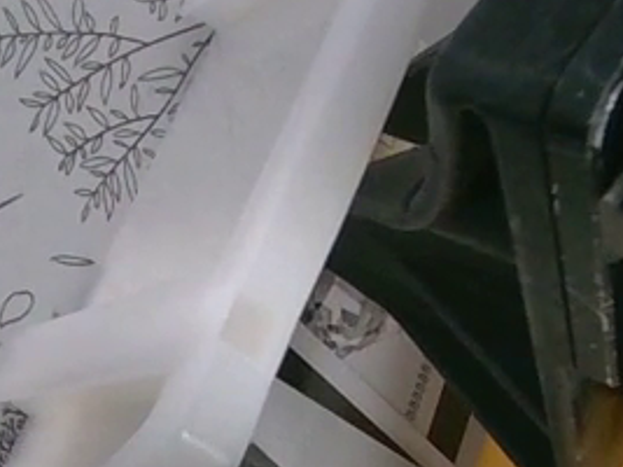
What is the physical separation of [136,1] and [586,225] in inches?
5.19

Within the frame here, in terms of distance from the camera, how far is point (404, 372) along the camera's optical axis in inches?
8.68

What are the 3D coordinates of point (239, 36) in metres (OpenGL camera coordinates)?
(-0.015, 0.038, -0.197)

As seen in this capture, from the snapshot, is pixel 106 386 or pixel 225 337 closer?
pixel 225 337

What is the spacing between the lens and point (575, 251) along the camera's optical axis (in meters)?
0.106

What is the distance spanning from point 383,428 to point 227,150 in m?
0.075

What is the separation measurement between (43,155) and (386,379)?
86 mm

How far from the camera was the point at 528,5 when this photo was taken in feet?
0.315

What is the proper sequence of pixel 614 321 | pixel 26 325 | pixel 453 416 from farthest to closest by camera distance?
pixel 453 416, pixel 26 325, pixel 614 321

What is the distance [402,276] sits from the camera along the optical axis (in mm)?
181

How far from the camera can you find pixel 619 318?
0.382 feet

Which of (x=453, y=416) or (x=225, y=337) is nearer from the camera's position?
(x=225, y=337)

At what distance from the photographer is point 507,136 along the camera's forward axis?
0.096 metres

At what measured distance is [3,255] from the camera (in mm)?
178

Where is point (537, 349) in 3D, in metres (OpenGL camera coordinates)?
(0.027, -0.014, -0.132)

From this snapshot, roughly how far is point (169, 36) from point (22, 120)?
4.0cm

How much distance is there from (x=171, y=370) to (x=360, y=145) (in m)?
0.036

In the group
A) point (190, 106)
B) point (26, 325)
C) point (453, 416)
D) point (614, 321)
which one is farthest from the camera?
point (453, 416)

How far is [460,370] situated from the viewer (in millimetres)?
181

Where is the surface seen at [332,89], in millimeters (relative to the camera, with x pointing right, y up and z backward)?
(2, 17, -126)

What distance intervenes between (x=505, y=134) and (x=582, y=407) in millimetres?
59

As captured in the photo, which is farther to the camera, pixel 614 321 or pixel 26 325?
pixel 26 325

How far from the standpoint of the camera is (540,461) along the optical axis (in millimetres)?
172
